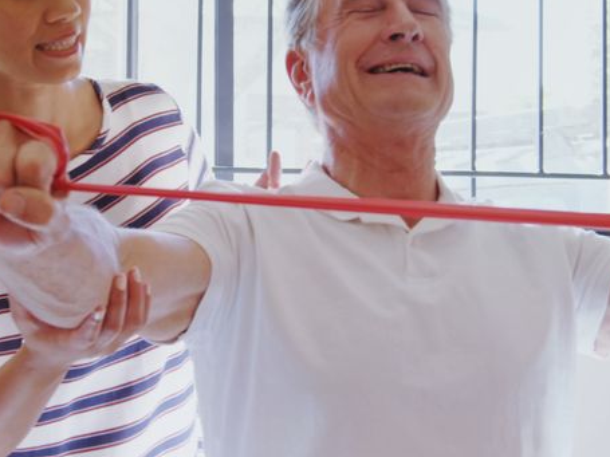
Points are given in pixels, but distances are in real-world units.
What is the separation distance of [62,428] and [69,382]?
6cm

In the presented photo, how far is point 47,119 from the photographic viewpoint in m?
1.16

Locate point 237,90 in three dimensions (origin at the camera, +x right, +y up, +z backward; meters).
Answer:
(-0.17, 0.36, -2.44)

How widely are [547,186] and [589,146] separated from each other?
0.55 ft

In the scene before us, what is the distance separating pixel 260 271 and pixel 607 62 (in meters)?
1.91

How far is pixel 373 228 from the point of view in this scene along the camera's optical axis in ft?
3.53

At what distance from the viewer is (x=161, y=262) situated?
938mm

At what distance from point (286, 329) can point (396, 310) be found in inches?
4.7

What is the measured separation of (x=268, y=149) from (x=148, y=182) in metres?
1.29

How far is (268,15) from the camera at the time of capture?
8.03 ft

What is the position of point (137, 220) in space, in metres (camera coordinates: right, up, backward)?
(-0.21, 0.01, -1.18)

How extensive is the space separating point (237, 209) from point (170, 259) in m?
0.14

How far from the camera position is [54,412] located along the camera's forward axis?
1.15 metres

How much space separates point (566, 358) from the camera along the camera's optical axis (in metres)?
1.07

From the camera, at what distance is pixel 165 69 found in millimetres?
2416

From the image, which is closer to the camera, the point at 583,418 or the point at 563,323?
the point at 563,323

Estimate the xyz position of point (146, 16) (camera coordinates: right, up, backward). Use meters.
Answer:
(-0.40, 0.54, -2.38)

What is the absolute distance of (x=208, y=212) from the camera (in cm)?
106

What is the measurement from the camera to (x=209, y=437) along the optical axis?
107 centimetres

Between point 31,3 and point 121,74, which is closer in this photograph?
point 31,3

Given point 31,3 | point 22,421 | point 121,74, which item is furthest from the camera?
point 121,74

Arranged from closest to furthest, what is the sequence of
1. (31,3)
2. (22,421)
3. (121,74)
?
1. (22,421)
2. (31,3)
3. (121,74)
